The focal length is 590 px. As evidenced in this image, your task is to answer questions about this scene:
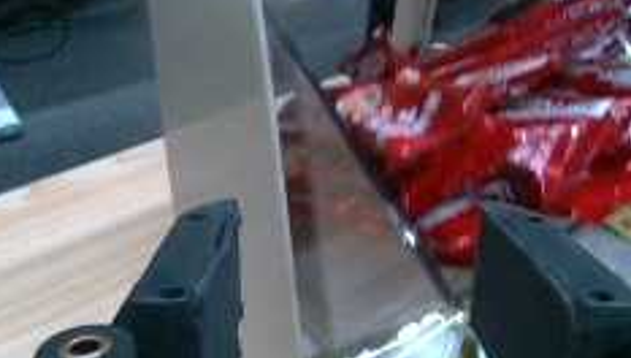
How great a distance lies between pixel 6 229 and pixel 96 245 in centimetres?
6.5

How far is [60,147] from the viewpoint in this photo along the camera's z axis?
1454mm

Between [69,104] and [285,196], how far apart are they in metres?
1.578

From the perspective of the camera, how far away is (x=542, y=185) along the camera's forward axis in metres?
0.136

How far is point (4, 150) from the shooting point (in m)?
1.428

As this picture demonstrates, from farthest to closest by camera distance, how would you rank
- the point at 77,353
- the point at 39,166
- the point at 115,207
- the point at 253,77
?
the point at 39,166, the point at 115,207, the point at 253,77, the point at 77,353

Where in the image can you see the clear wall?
(350, 256)

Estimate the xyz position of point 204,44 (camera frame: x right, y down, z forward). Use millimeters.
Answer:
(-33, -39, 173)

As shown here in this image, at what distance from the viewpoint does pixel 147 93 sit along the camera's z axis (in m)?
1.661

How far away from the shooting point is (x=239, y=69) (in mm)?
162

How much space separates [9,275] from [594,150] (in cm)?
35.5

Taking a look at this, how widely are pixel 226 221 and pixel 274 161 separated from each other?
72 millimetres

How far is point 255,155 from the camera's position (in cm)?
17.3

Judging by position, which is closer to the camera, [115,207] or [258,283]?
[258,283]

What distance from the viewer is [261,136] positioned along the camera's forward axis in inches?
6.57

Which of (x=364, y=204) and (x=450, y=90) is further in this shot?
(x=450, y=90)

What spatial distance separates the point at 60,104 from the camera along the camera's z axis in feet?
5.209

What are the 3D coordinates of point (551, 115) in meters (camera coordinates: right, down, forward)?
(0.065, -0.017, 0.166)
